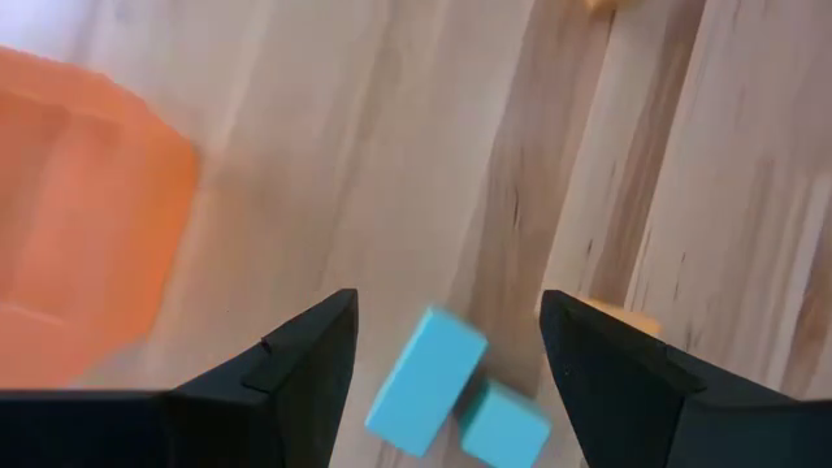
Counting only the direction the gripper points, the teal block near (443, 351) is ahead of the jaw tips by 6.0 cm.
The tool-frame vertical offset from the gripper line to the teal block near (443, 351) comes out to 5.5 cm down.
